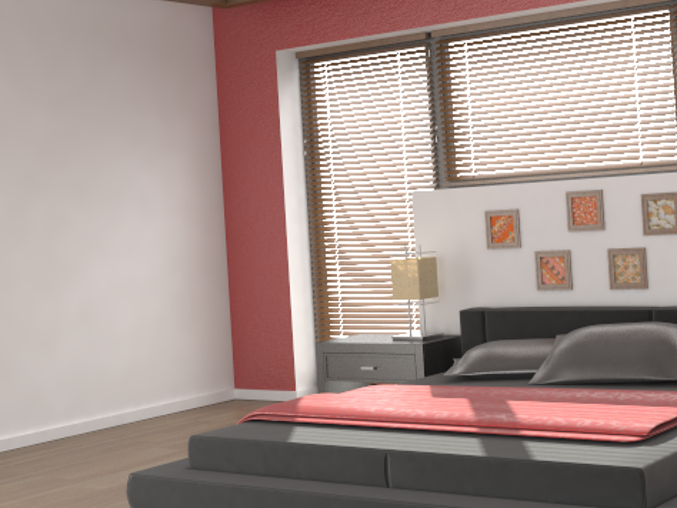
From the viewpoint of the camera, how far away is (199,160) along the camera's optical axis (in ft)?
25.4

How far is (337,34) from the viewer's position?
7.27 m

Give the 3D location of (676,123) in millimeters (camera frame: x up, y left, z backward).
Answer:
(652, -1687, -6219)

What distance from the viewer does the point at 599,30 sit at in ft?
21.1

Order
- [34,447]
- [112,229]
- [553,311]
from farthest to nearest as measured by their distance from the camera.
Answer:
[112,229], [34,447], [553,311]

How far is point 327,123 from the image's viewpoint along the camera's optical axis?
7.59 m

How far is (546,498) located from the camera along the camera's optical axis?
3.85 metres

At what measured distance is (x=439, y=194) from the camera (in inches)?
267

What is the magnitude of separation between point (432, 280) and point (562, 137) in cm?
102

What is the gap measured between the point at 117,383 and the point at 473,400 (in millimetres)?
2962

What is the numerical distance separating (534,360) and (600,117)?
1.52 meters

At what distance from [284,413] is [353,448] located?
69 cm

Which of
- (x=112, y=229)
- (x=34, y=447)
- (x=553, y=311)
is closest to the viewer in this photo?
(x=553, y=311)

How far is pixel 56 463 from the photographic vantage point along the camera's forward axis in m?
6.16

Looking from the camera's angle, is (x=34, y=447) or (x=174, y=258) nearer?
(x=34, y=447)

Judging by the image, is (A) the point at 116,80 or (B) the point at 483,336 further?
(A) the point at 116,80

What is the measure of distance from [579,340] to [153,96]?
10.5ft

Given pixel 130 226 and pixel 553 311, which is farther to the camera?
pixel 130 226

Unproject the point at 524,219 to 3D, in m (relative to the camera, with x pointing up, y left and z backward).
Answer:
(0.18, -0.96, -6.46)

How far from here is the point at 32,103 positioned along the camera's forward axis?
6.79m

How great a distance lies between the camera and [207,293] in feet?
25.5

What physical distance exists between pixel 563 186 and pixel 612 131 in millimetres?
413

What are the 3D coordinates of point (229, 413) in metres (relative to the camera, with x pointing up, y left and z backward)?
(-0.91, 0.62, -7.36)
